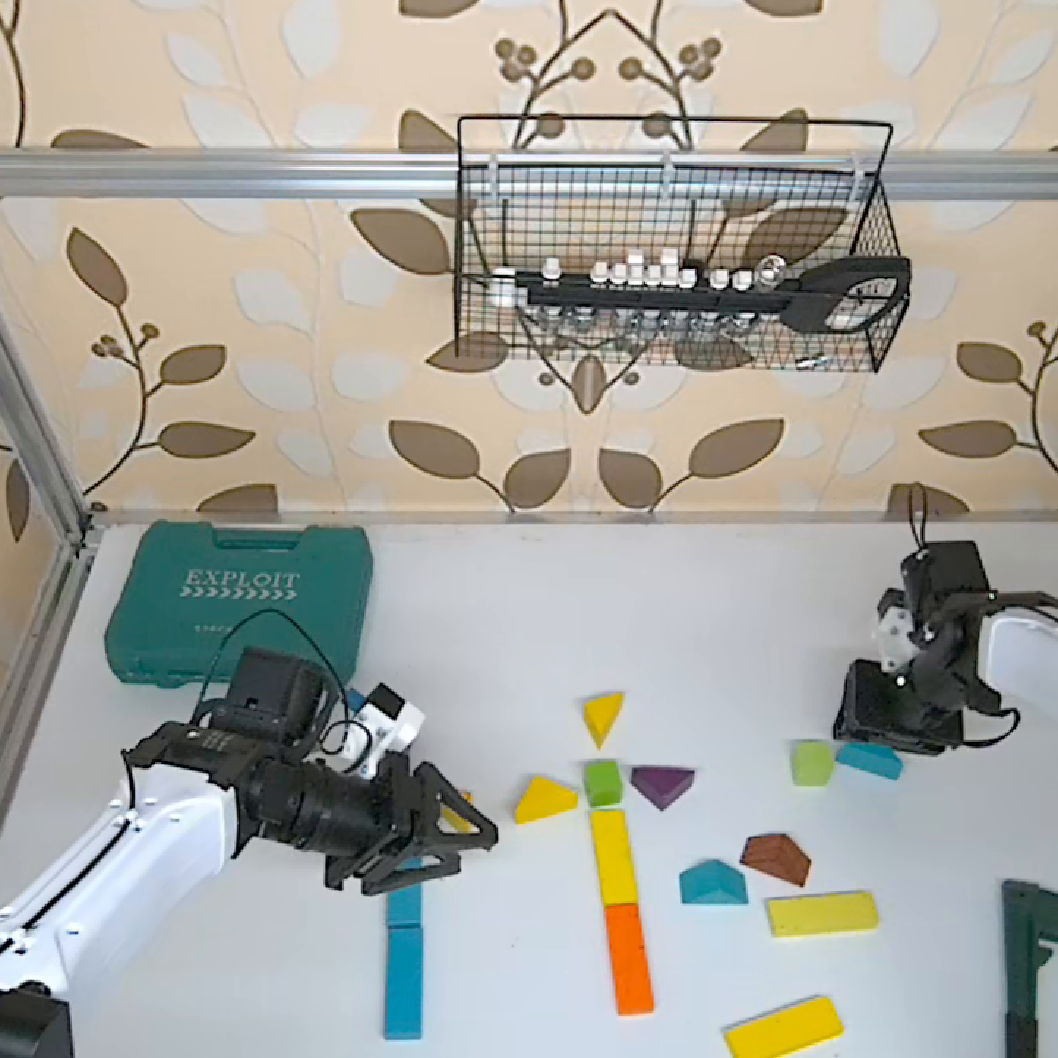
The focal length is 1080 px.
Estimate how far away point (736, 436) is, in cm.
118.2
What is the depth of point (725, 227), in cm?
98.3
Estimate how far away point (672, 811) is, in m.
1.003
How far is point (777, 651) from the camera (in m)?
1.092
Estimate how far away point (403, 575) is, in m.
1.208
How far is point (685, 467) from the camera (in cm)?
121.5
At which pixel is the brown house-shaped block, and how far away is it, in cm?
(776, 853), 95.0 cm
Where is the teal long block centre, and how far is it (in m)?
(403, 937), 0.912 m
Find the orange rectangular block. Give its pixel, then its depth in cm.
(628, 944), 90.5 cm
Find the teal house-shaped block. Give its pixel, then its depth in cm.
(713, 884), 93.0 cm
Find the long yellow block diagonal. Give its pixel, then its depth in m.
(610, 828), 0.989 m
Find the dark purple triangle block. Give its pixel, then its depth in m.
(665, 785), 0.988 m
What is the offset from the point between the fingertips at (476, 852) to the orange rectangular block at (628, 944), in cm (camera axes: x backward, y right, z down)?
-9.6, 12.4, 9.8
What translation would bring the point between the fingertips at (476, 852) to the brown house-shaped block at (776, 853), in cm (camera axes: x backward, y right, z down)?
-14.1, 25.9, 3.1
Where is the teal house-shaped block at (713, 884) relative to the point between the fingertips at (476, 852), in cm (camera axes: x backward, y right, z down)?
-12.1, 20.0, 5.3
